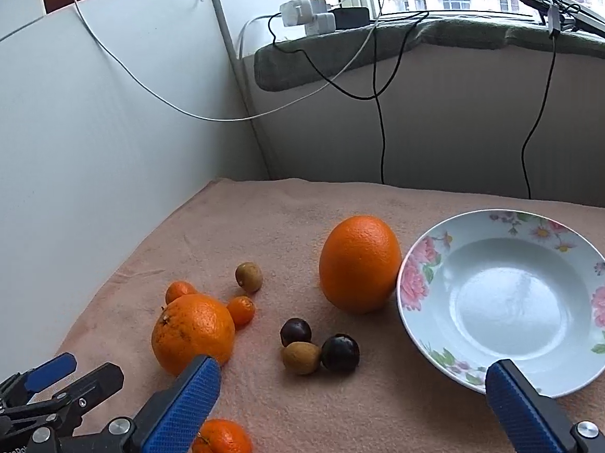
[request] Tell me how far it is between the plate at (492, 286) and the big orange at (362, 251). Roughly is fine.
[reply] It's about 4in.
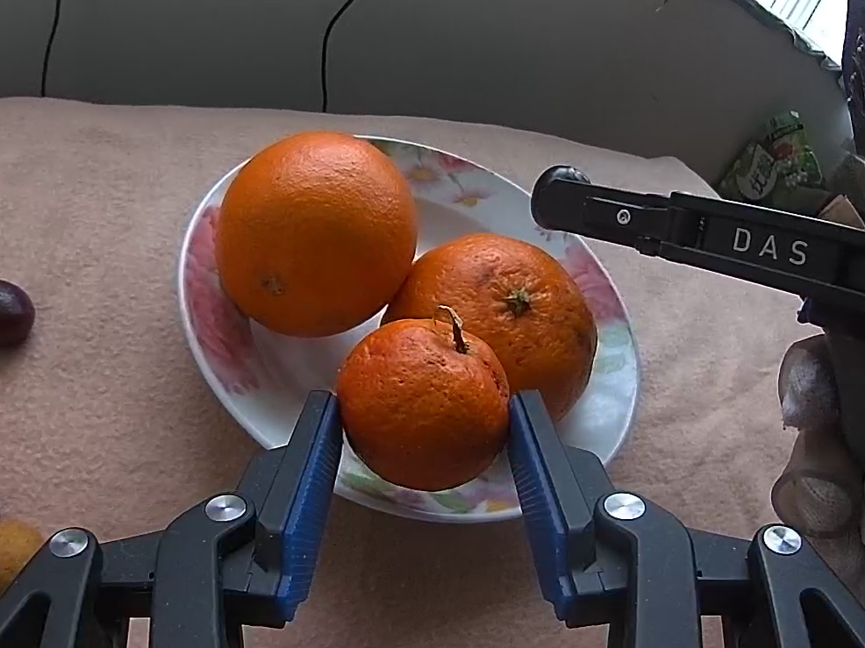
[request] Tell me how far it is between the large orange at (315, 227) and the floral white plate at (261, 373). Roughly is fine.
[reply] It's about 2in.
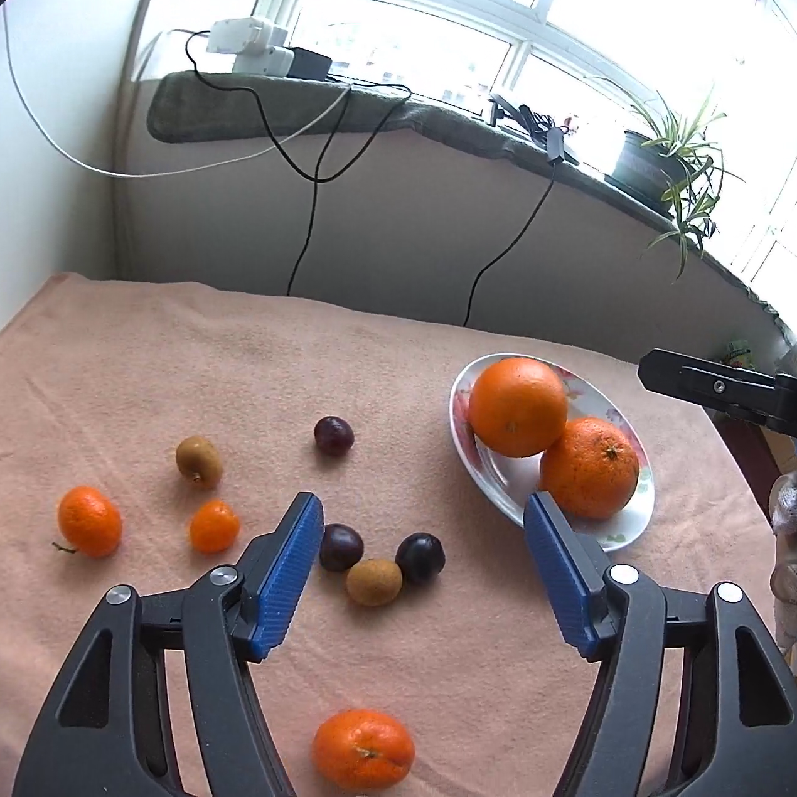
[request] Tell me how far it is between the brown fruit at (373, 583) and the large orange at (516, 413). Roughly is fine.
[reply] It's about 5in.
